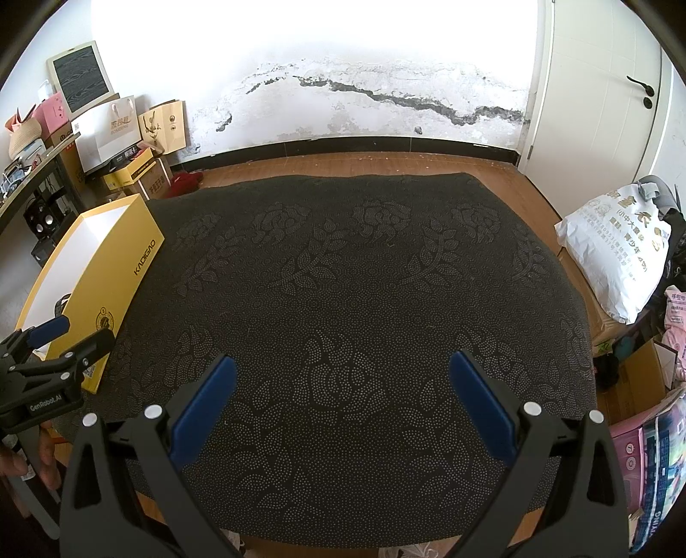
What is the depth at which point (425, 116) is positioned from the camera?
4.347ft

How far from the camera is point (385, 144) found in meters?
1.480

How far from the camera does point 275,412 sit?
0.749 ft

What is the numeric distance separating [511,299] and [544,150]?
1.531 m

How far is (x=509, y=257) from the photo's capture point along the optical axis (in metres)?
0.338

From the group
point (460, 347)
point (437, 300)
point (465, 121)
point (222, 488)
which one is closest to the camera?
point (222, 488)

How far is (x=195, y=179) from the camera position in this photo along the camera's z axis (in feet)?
4.542

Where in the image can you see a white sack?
(618, 253)

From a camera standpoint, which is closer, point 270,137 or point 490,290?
point 490,290

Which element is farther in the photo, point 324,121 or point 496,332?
point 324,121

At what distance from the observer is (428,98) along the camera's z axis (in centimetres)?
122.7

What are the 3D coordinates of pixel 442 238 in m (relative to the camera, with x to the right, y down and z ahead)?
(0.144, -0.064, 0.367)

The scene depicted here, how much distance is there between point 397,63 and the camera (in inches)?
42.37

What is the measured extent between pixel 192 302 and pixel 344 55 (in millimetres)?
1478

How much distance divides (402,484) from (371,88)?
1.650m

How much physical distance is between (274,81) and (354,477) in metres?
1.686

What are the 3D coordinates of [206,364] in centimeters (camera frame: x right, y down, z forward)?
(-15.9, 9.4, 26.1)

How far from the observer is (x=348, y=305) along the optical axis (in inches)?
11.94
